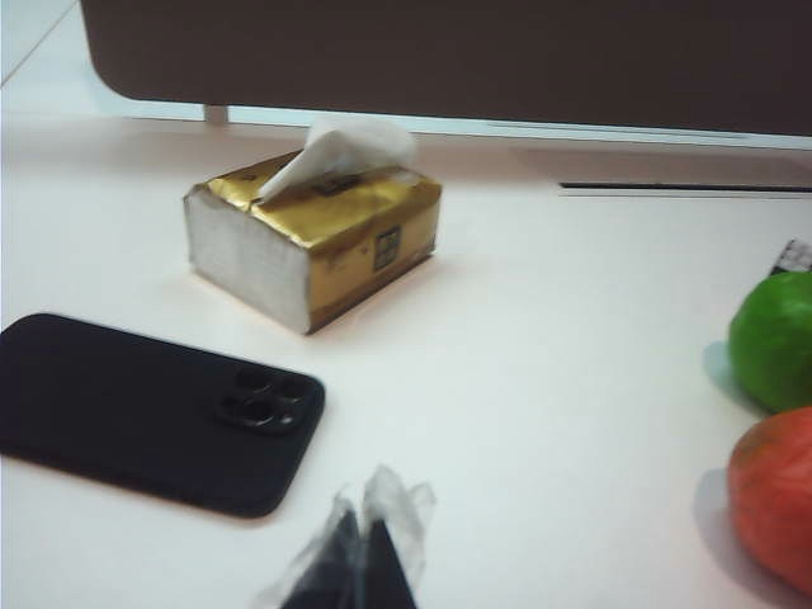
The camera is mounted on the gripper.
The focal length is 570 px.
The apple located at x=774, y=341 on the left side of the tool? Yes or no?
No

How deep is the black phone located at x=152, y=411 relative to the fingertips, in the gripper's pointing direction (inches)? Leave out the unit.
5.3

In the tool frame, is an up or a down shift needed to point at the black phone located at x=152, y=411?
down

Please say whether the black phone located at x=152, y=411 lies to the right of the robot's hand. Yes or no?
No

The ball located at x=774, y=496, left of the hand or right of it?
right

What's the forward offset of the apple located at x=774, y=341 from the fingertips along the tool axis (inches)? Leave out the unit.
7.6

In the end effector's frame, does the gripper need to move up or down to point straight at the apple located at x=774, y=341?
down

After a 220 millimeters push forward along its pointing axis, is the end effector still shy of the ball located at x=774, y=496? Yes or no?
No

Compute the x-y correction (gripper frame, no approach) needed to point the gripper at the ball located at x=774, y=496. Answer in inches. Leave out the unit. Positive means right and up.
(5.6, -3.5)

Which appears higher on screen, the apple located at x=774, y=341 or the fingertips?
The apple located at x=774, y=341

